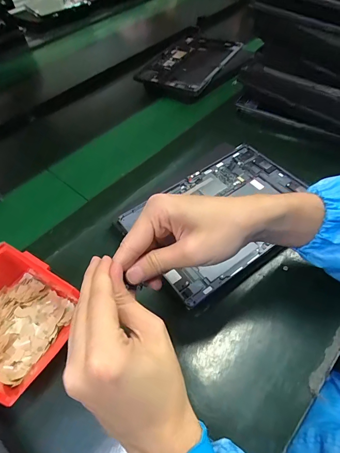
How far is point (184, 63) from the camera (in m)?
0.678
